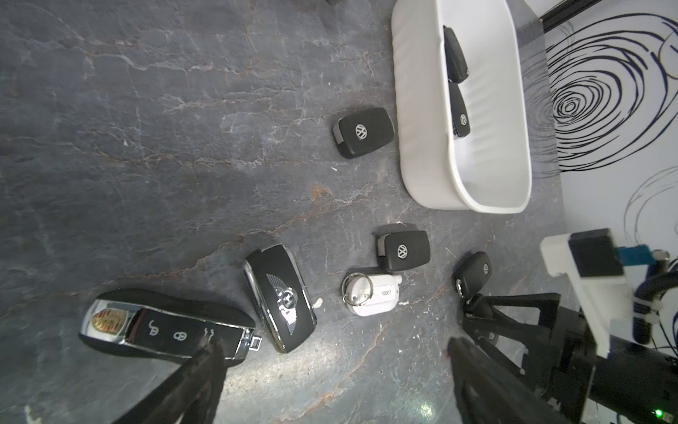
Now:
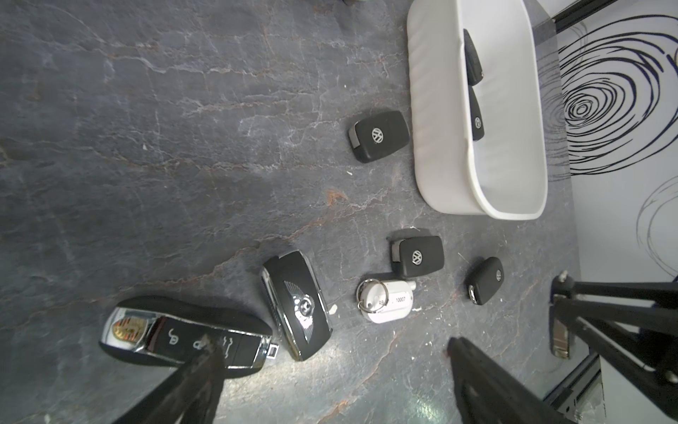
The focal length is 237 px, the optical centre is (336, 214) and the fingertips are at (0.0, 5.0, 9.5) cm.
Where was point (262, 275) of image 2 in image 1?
[245, 268]
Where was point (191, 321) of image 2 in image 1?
[171, 313]
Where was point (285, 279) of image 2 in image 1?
[267, 272]
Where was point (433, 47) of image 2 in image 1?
[415, 45]
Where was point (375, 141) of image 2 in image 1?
[359, 137]
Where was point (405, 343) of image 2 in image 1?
[392, 337]
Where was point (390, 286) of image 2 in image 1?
[375, 280]
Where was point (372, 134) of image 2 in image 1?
[356, 130]
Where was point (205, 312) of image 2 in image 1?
[187, 304]
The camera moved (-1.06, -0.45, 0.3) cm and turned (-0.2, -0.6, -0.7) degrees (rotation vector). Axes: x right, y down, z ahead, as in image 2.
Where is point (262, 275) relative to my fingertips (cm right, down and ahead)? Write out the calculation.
Same point in image 1: (245, 268)
Lens distortion: small
With the camera's turn undone = (245, 268) rotated by (0.2, 0.6, 0.7) degrees = (247, 266)
Parallax in x = 247 − 262 = -15 px
Pixels from centre = 247 − 336 = -89 px
Depth = (focal length × move right − pixels from centre × move ahead) ÷ parallax = (237 × (-1.06) − (-89) × 0.3) ÷ (-15) = (-251.22 − (-26.7)) ÷ (-15) = -224.52 ÷ (-15) = 15.0 cm
Right of the camera ≈ -4.6 cm
Down from the camera ≈ 3.6 cm
From the fingertips = (right, down, depth) − fingertips = (-4.6, 3.6, 15.0) − (0.0, 5.0, 9.5) = (-4.6, -1.4, 5.5) cm
Would closing now pinch that exact spot? no
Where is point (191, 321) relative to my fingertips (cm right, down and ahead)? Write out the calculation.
Same point in image 1: (171, 313)
Lens distortion: small
With the camera's turn undone = (171, 313) rotated by (0.2, 0.6, 0.7) degrees = (174, 309)
Parallax in x = 174 − 191 = -17 px
Pixels from centre = 174 − 336 = -162 px
Depth = (focal length × move right − pixels from centre × move ahead) ÷ parallax = (237 × (-1.06) − (-162) × 0.3) ÷ (-17) = (-251.22 − (-48.6)) ÷ (-17) = -202.62 ÷ (-17) = 11.9 cm
Right of the camera ≈ -7.3 cm
Down from the camera ≈ 5.0 cm
From the fingertips = (right, down, depth) − fingertips = (-7.3, 5.0, 11.9) − (0.0, 5.0, 9.5) = (-7.3, 0.0, 2.4) cm
Would closing now pinch that exact spot? no
